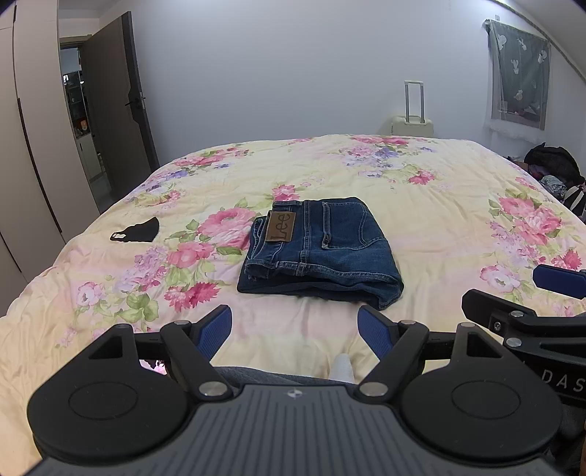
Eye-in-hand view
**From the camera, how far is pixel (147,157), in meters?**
About 2.391 m.

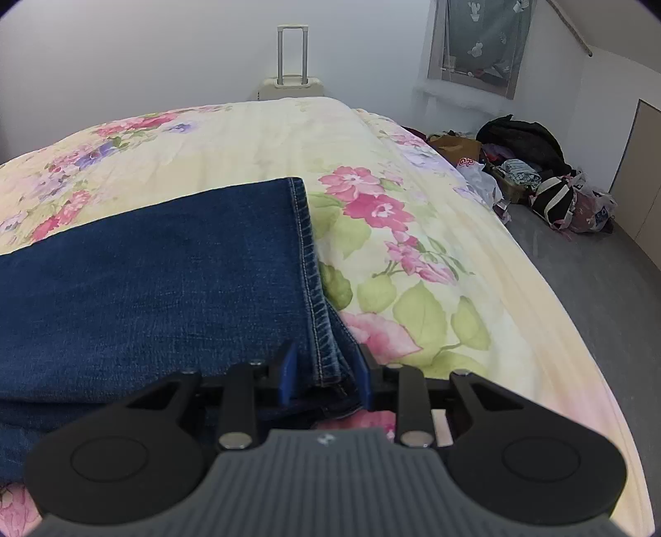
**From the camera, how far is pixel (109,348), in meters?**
About 0.130 m.

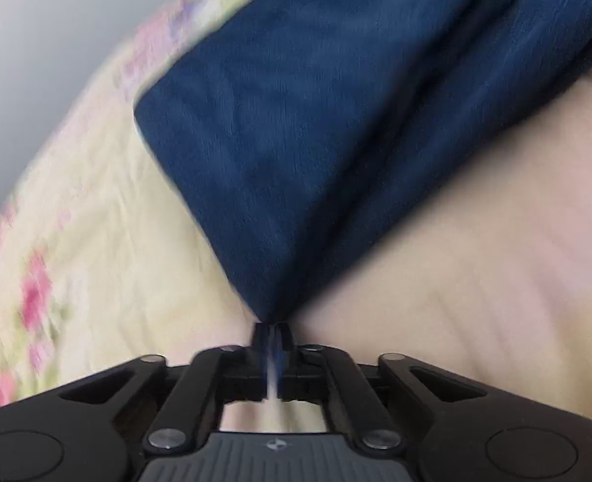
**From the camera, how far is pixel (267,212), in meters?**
About 0.146 m.

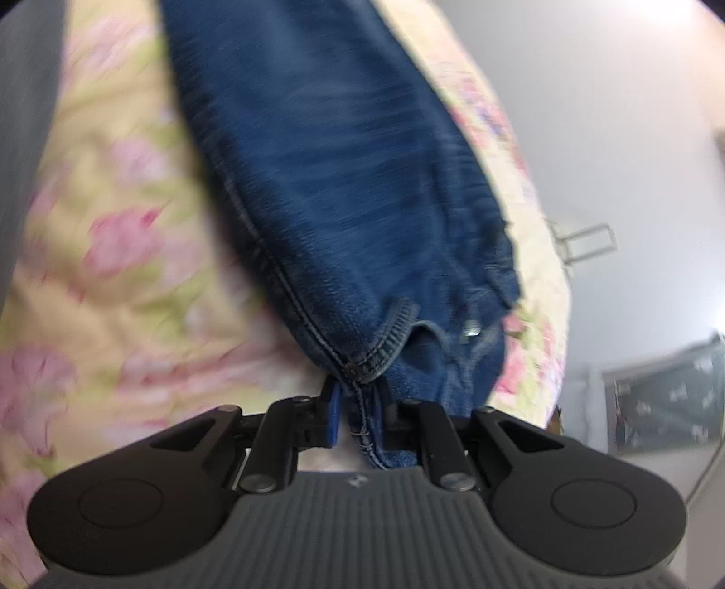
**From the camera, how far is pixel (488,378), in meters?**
About 0.337 m.

